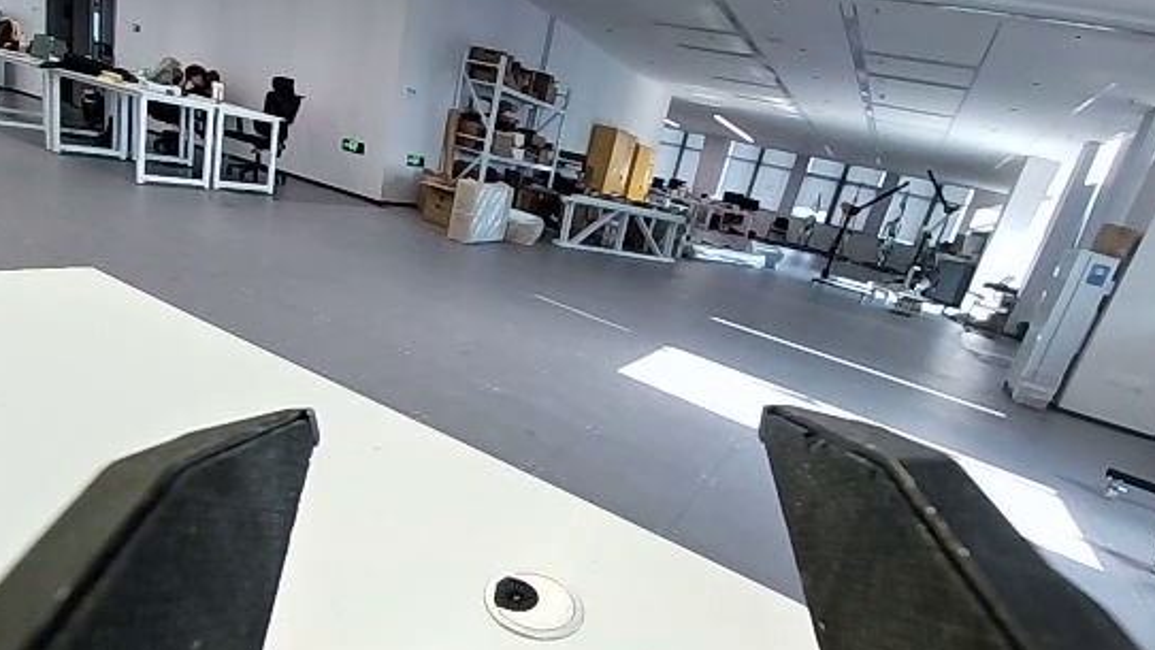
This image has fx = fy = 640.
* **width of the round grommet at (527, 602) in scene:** 5.5 centimetres
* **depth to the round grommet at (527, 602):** 36.8 centimetres
